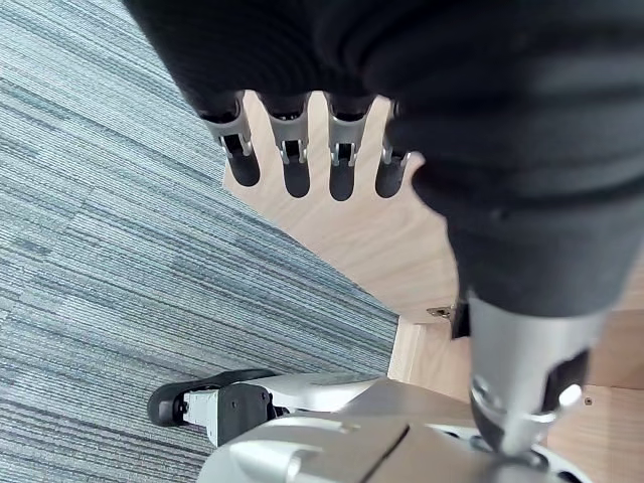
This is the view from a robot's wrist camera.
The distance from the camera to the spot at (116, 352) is 45.2 centimeters.
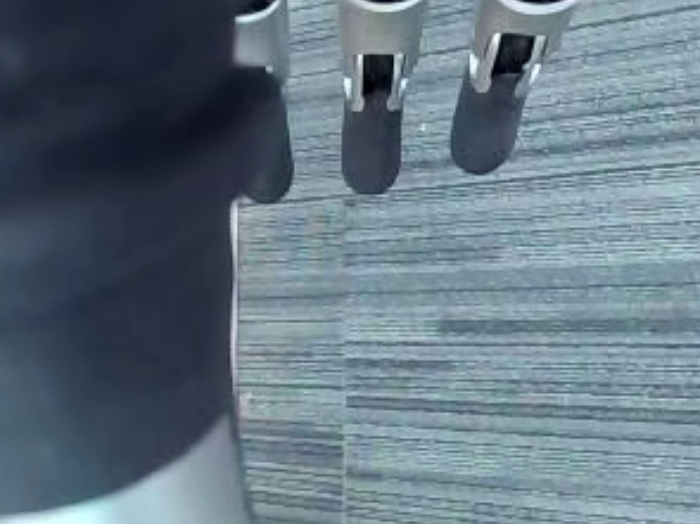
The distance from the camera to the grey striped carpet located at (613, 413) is 59.3 centimeters.
